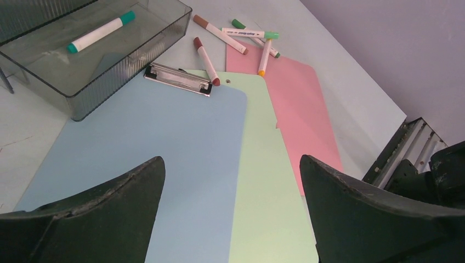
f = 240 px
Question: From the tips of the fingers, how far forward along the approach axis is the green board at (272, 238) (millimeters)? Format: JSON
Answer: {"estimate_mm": 5}

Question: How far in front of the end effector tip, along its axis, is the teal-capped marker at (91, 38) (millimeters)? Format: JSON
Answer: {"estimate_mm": 226}

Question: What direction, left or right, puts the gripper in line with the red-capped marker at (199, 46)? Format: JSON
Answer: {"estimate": "left"}

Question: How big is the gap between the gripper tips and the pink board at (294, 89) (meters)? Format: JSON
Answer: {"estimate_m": 0.360}

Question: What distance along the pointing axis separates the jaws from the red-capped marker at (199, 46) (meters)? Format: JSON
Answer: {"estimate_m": 0.294}

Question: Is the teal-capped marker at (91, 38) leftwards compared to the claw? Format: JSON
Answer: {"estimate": true}

